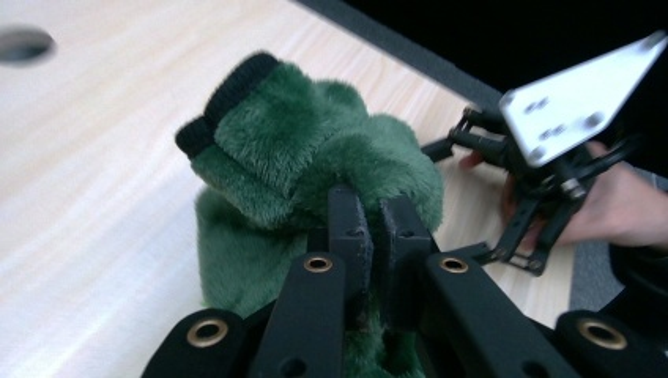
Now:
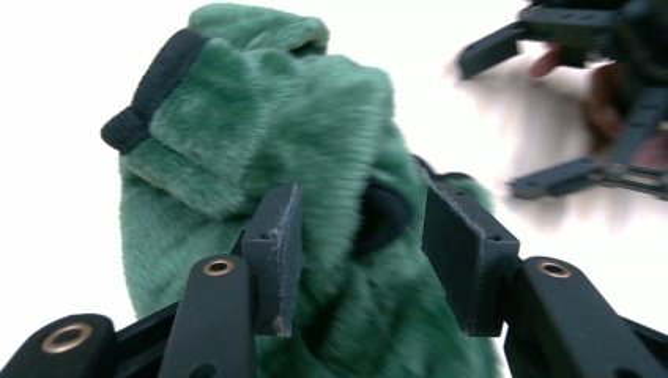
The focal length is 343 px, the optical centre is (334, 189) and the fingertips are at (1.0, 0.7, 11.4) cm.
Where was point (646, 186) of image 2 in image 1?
[521, 266]
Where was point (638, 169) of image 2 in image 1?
[518, 253]
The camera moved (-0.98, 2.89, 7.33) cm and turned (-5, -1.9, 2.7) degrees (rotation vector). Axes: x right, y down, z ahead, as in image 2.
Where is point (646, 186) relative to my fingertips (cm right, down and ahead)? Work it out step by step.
Match in image 1: (521, 266)
Lens distortion: small
Corrected for the turn = (521, 266) rotated by (5, 1.9, -2.7) degrees = (536, 227)
Disparity in x = 536 − 646 = -110 px
Pixels from centre = 536 − 334 = 202 px
Depth = (focal length × move right − pixels from centre × move ahead) ÷ disparity = (343 × (-0.98) − 202 × 7.33) ÷ (-110) = (-336.14 − 1480.66) ÷ (-110) = -1816.8 ÷ (-110) = 16.5 cm
Right of the camera ≈ 15.2 cm
Down from the camera ≈ -0.1 cm
Offset = (right, down, depth) − fingertips = (15.2, -0.1, 16.5) − (1.0, 0.7, 11.4) = (14.2, -0.8, 5.1) cm
Between the fingers? no
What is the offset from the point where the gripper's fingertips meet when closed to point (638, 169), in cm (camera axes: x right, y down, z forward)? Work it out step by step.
Match in image 1: (518, 253)
Lens distortion: small
Corrected for the turn = (518, 253) rotated by (5, 1.9, -2.7) degrees = (533, 214)
Disparity in x = 533 − 638 = -105 px
Pixels from centre = 533 − 334 = 199 px
Depth = (focal length × move right − pixels from centre × move ahead) ÷ disparity = (343 × (-0.98) − 199 × 7.33) ÷ (-105) = (-336.14 − 1458.67) ÷ (-105) = -1794.81 ÷ (-105) = 17.1 cm
Right of the camera ≈ 15.4 cm
Down from the camera ≈ -1.0 cm
Offset = (right, down, depth) − fingertips = (15.4, -1.0, 17.1) − (1.0, 0.7, 11.4) = (14.4, -1.7, 5.7) cm
Between the fingers? no
